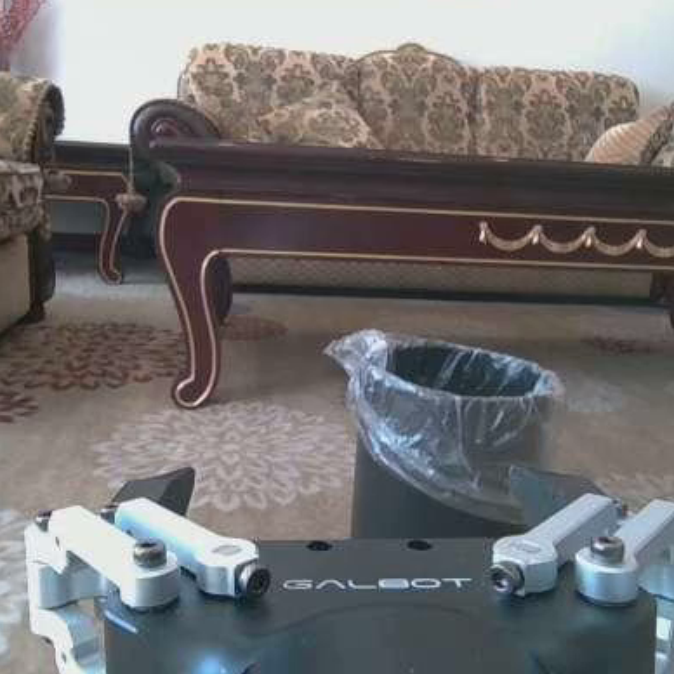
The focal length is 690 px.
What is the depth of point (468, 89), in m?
3.033
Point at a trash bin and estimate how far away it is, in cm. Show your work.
Location: (449, 414)
Opposite edges: (358, 434), (546, 434)
Span in pixels = 546 - 358 = 188 px
Real span: about 19.9 cm
Distance from the camera = focal length * real span / span in pixels = 690 * 19.9 / 188 = 73.0 cm
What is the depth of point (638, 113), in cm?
307.6
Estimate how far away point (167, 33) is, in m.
3.105
